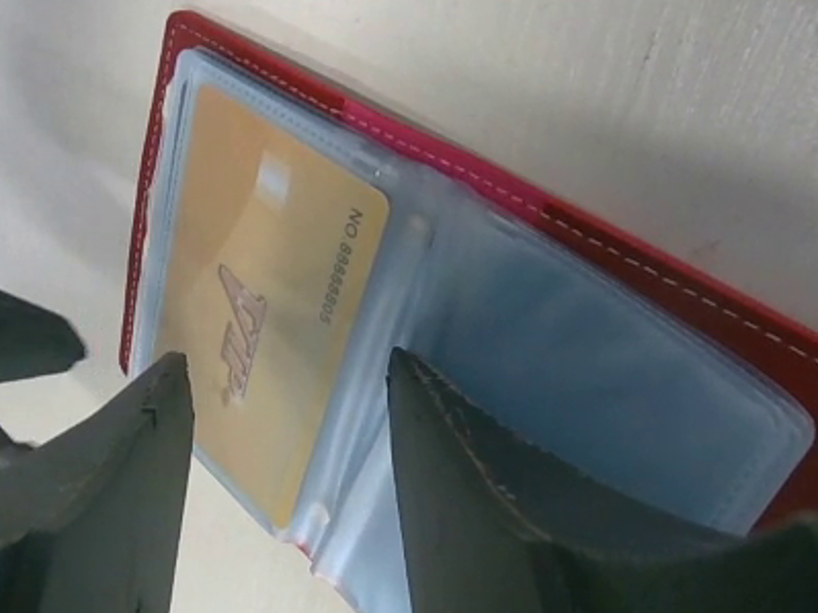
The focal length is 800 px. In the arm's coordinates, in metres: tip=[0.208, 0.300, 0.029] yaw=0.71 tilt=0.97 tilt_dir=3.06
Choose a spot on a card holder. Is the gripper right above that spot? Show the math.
Card holder: at (595, 347)
Spot straight below the gripper: (337, 353)
Offset right in the picture ~ 0.051 m
Offset up in the picture ~ 0.013 m
Picture right, in the arm's axes = (cos(yaw), sin(yaw)) = (cos(0.71), sin(0.71)) = (0.758, 0.652)
Picture up, in the arm's axes = (-sin(yaw), cos(yaw)) = (-0.652, 0.758)
Move = offset right * picture right + offset up * picture up = 0.051 * (0.758, 0.652) + 0.013 * (-0.652, 0.758) = (0.030, 0.043) m
Target = tip + move = (0.208, 0.300) + (0.030, 0.043) = (0.238, 0.343) m
Length of the move = sqrt(0.030**2 + 0.043**2) = 0.052 m
Lined up (within 0.02 m)? 0.052 >= 0.02, so no
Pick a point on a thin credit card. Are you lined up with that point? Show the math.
Thin credit card: at (277, 228)
Spot straight below the gripper: (337, 353)
Offset right in the picture ~ -0.015 m
Offset up in the picture ~ 0.024 m
Picture right, in the arm's axes = (cos(yaw), sin(yaw)) = (cos(0.71), sin(0.71)) = (0.758, 0.652)
Picture up, in the arm's axes = (-sin(yaw), cos(yaw)) = (-0.652, 0.758)
Move = offset right * picture right + offset up * picture up = -0.015 * (0.758, 0.652) + 0.024 * (-0.652, 0.758) = (-0.027, 0.008) m
Target = tip + move = (0.208, 0.300) + (-0.027, 0.008) = (0.181, 0.308) m
Length of the move = sqrt((-0.027)**2 + 0.008**2) = 0.028 m
Lined up (within 0.02 m)? 0.028 >= 0.02, so no
